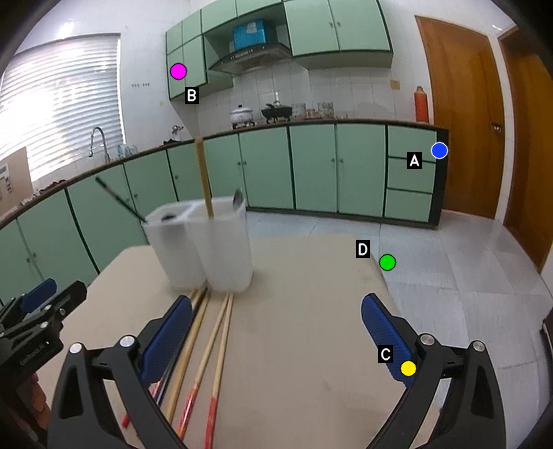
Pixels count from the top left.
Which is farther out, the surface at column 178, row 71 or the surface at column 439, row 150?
surface at column 178, row 71
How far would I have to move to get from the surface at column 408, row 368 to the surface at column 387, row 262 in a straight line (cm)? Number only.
119.0
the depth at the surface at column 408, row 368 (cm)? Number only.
5.5
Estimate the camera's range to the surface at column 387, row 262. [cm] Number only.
108.7
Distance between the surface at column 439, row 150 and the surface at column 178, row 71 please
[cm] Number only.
260.5
